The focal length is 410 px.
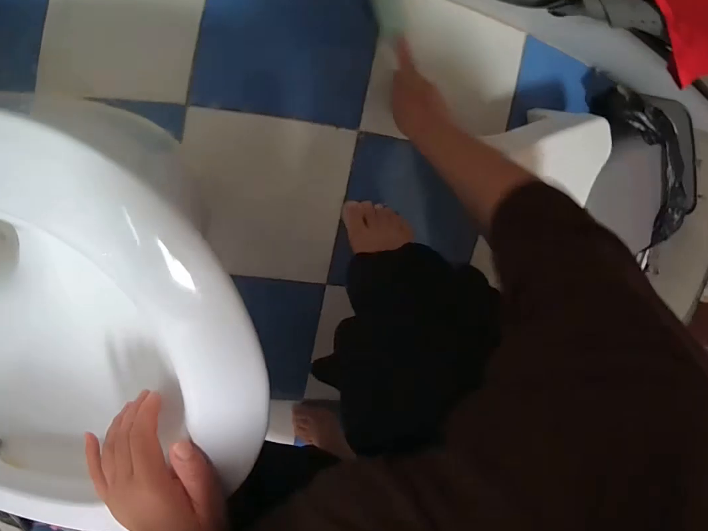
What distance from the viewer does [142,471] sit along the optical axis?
230mm

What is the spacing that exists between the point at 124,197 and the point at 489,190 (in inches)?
12.77

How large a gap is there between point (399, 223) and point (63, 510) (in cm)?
57.8

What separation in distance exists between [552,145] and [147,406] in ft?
1.726

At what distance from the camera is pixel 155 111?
485 millimetres

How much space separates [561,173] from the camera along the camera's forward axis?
1.577 ft

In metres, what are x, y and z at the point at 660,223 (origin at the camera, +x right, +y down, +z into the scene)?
(0.569, -0.070, 0.602)

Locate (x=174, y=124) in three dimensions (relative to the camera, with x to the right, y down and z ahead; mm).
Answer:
(-247, -195, 507)

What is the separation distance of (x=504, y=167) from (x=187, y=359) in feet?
1.093

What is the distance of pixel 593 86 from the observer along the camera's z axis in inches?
24.36

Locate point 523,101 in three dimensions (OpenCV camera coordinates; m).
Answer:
(0.287, -0.269, 0.607)

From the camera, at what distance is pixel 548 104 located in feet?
2.022

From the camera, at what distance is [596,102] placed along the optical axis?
0.627 metres

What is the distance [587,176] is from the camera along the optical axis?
0.499 m

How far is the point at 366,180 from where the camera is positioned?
24.00 inches

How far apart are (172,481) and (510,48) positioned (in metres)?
0.708

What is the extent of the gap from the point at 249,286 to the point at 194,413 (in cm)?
39.7

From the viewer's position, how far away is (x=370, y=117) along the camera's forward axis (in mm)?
569
